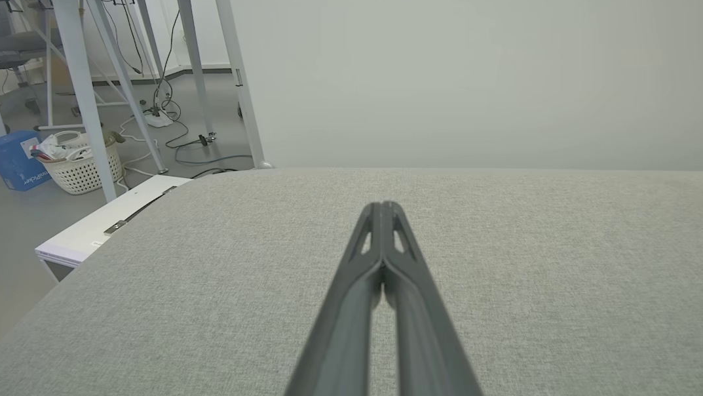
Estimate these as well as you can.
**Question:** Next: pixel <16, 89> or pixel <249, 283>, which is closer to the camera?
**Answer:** pixel <249, 283>

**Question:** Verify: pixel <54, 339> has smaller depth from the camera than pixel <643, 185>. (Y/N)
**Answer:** Y

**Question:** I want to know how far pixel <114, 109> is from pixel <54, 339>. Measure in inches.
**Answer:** 99.5

